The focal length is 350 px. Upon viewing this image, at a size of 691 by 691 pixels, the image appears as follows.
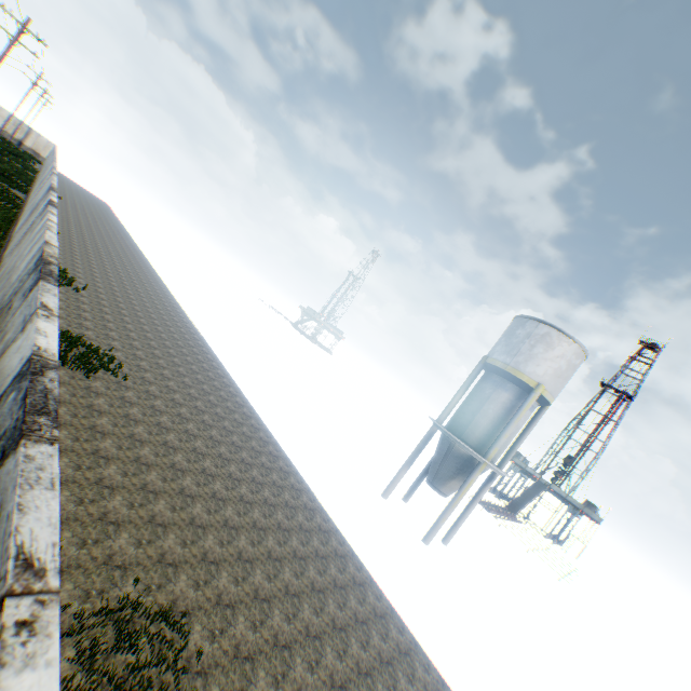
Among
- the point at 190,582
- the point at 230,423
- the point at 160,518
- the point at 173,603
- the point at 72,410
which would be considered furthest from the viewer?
the point at 230,423

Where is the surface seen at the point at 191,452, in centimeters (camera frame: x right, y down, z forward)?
(-485, 338, 1088)

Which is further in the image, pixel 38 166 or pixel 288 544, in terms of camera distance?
pixel 38 166

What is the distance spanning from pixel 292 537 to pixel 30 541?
32.2ft

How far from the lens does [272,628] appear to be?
7145mm

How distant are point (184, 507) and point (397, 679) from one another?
6507 mm

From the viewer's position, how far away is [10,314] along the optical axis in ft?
17.3

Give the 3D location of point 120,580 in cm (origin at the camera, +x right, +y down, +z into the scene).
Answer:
(-392, 409, 602)

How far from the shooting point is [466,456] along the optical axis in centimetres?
1800

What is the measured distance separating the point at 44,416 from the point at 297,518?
1029 centimetres

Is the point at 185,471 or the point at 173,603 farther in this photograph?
the point at 185,471

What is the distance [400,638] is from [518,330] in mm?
14862

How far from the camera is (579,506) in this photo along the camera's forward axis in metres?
50.0

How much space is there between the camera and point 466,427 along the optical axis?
18328mm

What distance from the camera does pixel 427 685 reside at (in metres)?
8.61

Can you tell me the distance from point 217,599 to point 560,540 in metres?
66.1

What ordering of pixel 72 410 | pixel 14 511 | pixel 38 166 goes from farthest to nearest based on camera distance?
pixel 38 166, pixel 72 410, pixel 14 511

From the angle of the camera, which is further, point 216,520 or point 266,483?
point 266,483

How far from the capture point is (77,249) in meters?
23.3

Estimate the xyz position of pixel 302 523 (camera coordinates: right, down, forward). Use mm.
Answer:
(-1419, 5908, 11492)

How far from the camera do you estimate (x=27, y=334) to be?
12.6 feet

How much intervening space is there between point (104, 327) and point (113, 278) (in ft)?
33.7

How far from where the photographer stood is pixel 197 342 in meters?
22.4
